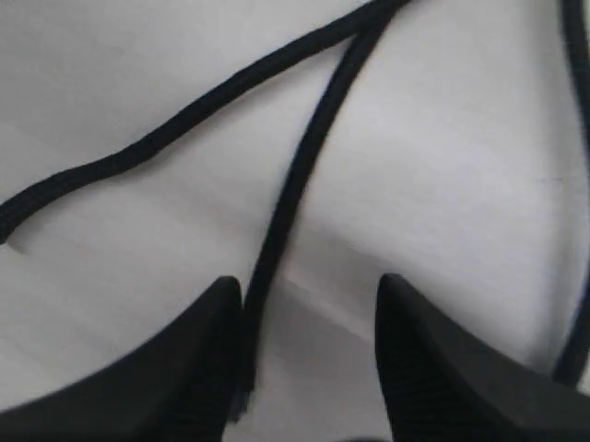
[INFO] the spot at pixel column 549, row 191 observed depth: 0.141 meters
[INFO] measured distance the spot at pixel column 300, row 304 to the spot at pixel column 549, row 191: 0.086 meters
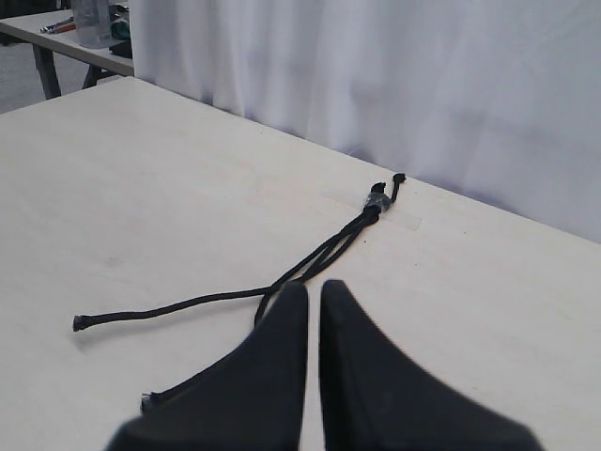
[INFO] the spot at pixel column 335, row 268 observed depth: 0.520 meters
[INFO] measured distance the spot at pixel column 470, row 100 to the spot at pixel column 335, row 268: 0.302 meters
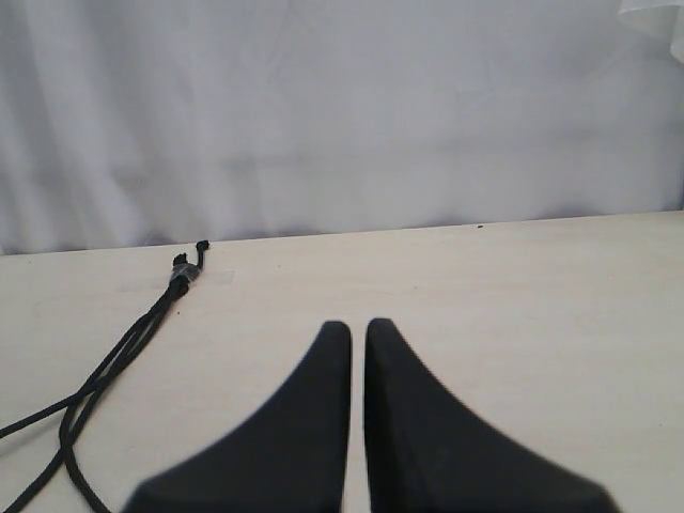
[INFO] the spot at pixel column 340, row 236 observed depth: 0.744 meters
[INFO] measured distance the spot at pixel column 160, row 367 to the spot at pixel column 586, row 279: 0.450 meters
